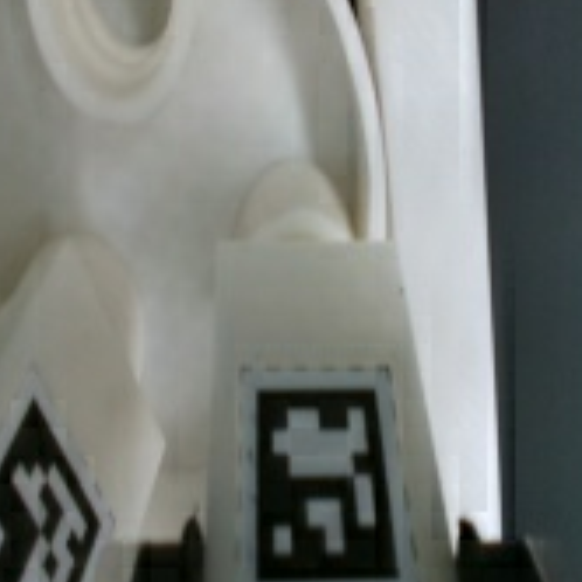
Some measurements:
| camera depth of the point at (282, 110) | 13.9 cm |
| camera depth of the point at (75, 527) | 10.8 cm |
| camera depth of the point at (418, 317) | 13.1 cm |
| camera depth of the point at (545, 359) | 16.9 cm |
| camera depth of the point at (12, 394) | 10.3 cm |
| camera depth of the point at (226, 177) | 14.3 cm |
